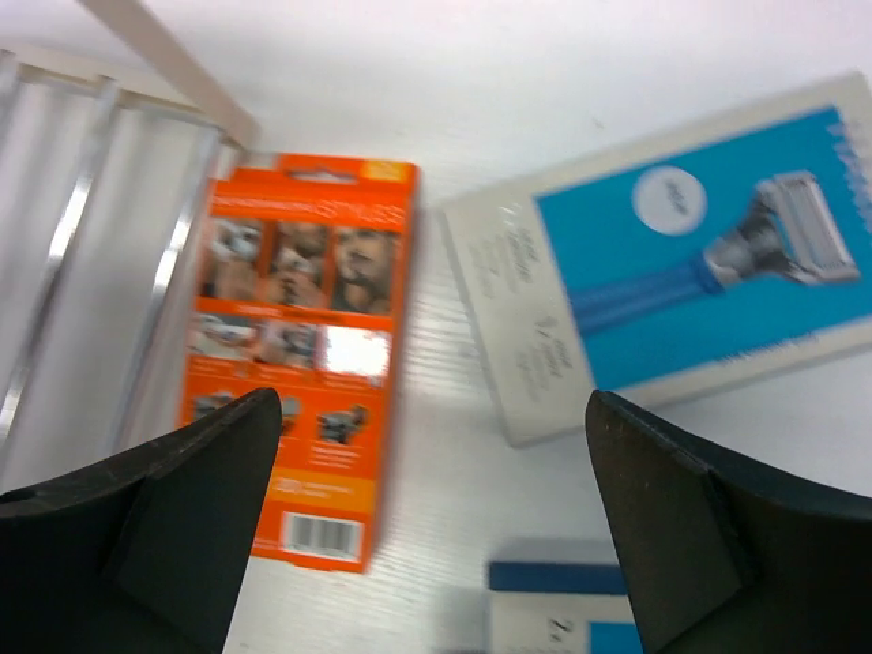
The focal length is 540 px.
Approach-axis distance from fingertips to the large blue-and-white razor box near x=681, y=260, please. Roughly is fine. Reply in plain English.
To be level with the large blue-and-white razor box near x=681, y=260, the gripper must still advance 83 mm.
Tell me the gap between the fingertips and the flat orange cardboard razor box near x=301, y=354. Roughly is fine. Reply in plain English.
Measured from the fingertips, the flat orange cardboard razor box near x=301, y=354 is 114 mm away.
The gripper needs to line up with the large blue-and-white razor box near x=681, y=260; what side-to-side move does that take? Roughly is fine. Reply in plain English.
The off-center distance of the large blue-and-white razor box near x=681, y=260 from the gripper centerline is 107 mm to the right.
